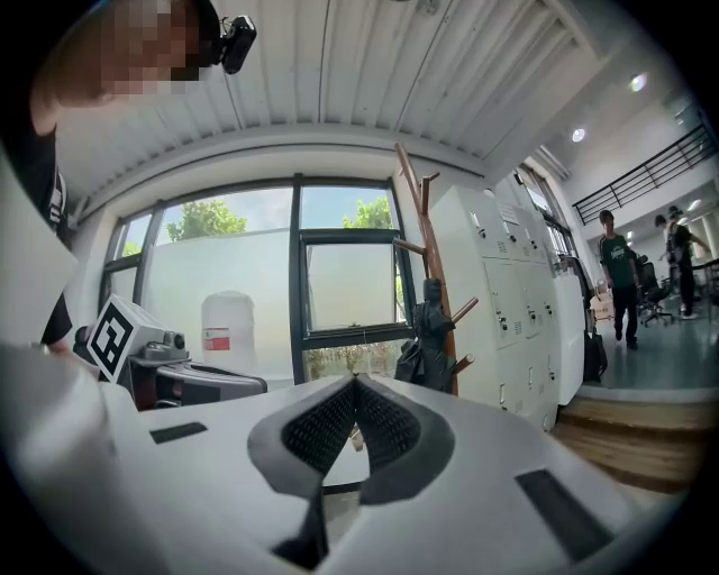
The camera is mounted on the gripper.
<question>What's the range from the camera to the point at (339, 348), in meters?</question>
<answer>1.264</answer>
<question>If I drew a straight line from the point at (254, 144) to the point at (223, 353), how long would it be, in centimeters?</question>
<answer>158.5</answer>
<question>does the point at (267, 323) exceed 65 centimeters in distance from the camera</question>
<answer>yes</answer>
